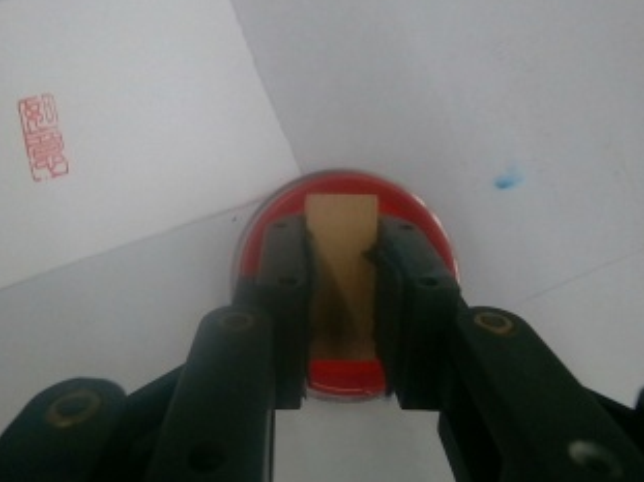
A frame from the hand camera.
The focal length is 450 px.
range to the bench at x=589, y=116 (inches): 7.6
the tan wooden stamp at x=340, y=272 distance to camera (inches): 4.0
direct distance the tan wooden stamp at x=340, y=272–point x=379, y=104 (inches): 3.9
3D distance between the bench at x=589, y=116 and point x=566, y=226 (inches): 1.9
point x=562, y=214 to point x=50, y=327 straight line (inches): 7.8
